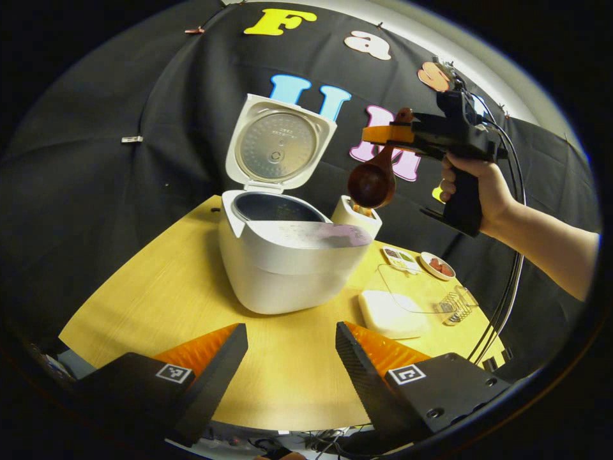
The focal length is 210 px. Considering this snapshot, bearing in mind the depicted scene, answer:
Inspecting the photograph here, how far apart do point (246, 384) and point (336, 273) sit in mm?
241

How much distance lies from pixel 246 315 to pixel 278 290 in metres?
0.097

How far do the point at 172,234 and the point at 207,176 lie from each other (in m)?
0.371

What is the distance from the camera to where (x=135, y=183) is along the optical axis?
59.6 cm

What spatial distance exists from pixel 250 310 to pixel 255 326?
37mm

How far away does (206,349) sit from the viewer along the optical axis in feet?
0.307

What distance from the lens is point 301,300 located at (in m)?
0.325

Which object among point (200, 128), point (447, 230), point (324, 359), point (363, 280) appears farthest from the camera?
point (447, 230)

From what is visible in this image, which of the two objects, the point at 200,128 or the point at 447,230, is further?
the point at 447,230

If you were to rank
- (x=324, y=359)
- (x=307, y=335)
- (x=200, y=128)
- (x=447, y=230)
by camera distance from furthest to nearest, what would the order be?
(x=447, y=230) → (x=200, y=128) → (x=307, y=335) → (x=324, y=359)

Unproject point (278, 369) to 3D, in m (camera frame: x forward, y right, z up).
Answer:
(0.233, -0.035, -0.233)

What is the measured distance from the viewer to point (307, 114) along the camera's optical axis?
401mm

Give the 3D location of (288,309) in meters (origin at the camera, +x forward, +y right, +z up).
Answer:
(0.326, -0.029, -0.155)

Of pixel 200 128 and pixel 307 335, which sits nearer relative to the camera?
pixel 307 335

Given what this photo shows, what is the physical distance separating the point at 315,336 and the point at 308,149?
470 millimetres

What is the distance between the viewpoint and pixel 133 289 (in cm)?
25.0

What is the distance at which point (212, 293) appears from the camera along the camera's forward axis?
33.1cm

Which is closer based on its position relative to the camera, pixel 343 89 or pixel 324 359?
pixel 324 359

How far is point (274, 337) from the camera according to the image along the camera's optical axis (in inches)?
11.49

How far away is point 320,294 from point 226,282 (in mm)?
187

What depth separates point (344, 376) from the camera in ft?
0.803

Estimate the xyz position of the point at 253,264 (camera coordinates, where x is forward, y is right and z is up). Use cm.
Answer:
(26.0, -6.9, -5.2)

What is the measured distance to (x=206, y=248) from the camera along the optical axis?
444mm
